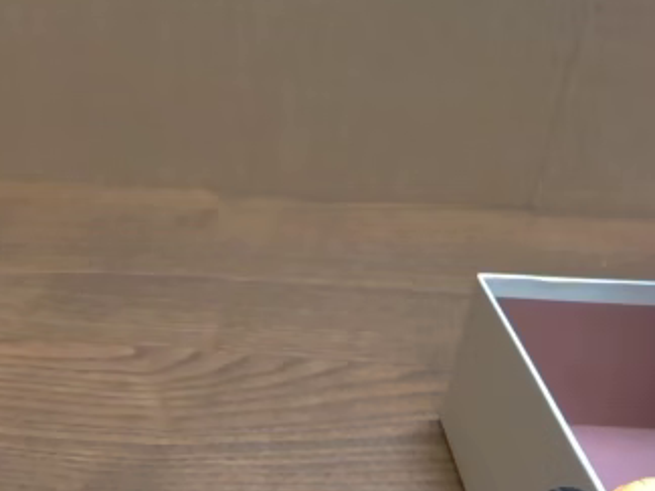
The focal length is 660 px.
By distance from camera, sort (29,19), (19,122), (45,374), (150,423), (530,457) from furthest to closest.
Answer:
(19,122), (29,19), (45,374), (150,423), (530,457)

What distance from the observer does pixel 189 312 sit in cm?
42.5

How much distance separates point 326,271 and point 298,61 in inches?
7.27

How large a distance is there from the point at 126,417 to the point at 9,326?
11.8 centimetres

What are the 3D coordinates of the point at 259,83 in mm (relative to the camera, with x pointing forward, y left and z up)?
(562, 59, 137)

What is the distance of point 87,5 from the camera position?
519mm

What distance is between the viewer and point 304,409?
0.357m

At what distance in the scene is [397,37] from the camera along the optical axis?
1.819 feet

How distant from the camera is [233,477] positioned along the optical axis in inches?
12.08

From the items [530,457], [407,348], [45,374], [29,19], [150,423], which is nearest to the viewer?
[530,457]

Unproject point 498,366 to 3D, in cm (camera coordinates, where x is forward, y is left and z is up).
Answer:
(29.2, -7.1, -5.2)

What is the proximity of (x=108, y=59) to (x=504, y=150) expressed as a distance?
35.1 cm

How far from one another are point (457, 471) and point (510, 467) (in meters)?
0.066

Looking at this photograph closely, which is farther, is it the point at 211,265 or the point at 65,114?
the point at 65,114

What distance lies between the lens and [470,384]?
12.70 inches

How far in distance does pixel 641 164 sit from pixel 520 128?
0.115m

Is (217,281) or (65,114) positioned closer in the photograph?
(217,281)

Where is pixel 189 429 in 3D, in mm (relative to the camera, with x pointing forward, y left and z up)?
(330, 72, -95)

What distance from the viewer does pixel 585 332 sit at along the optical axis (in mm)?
345

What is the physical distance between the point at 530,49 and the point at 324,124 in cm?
17.4

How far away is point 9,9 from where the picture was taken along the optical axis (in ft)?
1.689

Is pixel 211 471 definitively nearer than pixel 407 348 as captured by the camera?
Yes

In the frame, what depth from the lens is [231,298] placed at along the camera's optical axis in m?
0.446
